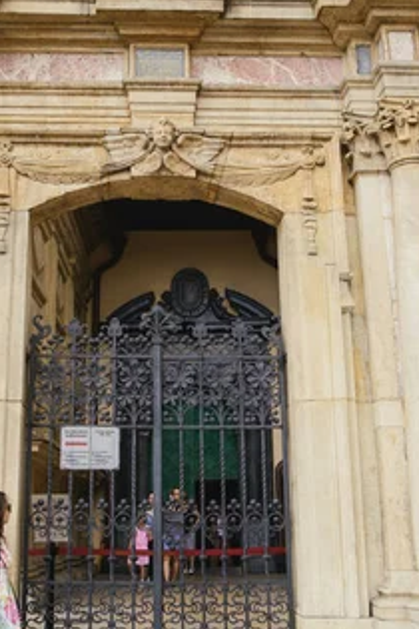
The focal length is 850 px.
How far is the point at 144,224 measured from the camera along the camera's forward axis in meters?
14.5

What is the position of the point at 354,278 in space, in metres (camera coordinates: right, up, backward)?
(1.09, 0.27, -6.52)

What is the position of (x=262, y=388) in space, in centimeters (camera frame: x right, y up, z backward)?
(40, -57, -660)

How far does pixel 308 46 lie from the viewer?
6.93 meters

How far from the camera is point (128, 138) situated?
21.6 ft

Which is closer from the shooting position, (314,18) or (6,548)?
(6,548)

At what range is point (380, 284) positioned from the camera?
6.38 m

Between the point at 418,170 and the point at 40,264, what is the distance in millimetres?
5952

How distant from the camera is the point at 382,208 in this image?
653cm

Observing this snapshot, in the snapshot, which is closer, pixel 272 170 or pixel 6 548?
pixel 6 548

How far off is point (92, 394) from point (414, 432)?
7.73 ft

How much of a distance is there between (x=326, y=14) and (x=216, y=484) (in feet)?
20.8

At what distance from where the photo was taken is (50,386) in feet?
21.1

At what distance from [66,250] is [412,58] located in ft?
24.5

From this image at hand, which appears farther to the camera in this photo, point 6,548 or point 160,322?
point 160,322

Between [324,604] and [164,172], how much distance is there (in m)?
3.37

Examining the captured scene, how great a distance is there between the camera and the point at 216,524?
664 cm

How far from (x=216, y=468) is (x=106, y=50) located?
240 inches

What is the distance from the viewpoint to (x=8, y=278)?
20.7ft

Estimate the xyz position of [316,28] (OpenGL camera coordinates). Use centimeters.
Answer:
(86, 231, -690)

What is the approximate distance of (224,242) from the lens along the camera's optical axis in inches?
575
